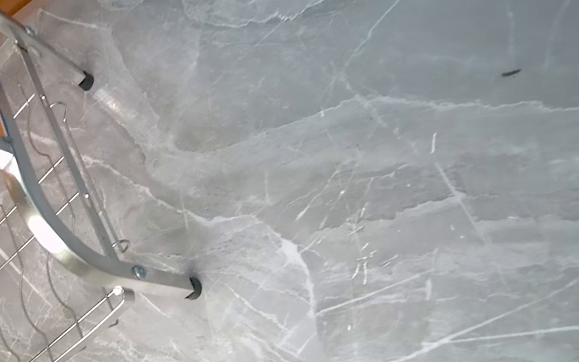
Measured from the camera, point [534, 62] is 294 mm away.
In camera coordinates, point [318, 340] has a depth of 278 mm.
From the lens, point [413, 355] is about 266 mm away.
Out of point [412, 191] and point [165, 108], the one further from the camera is point [165, 108].
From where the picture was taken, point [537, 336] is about 258 mm away.
